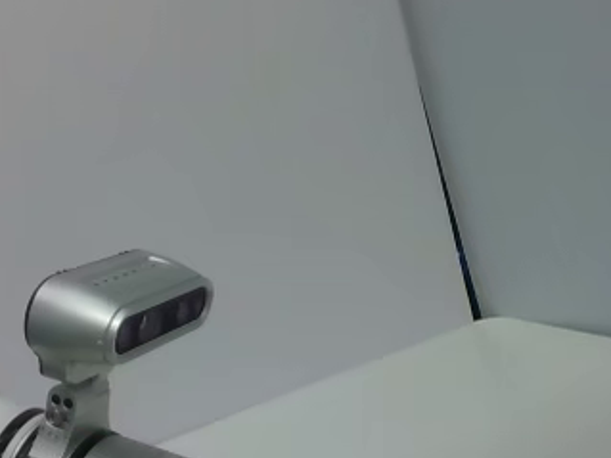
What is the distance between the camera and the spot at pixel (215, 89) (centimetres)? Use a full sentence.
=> In camera coordinates, the spot at pixel (215, 89) has a depth of 92.2 cm.
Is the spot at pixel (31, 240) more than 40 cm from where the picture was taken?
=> yes
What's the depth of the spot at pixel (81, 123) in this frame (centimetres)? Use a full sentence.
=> Looking through the camera, the spot at pixel (81, 123) is about 88.2 cm away.
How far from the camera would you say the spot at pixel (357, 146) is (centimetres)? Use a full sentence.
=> The z-distance from the camera to the spot at pixel (357, 146) is 97.4 cm.
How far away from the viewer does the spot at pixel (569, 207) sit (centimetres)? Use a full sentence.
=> From the viewpoint of this photo, the spot at pixel (569, 207) is 87.5 cm away.
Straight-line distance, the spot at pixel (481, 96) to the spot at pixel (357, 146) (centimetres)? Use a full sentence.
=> Going straight from the spot at pixel (481, 96) to the spot at pixel (357, 146) covers 11.4 cm.
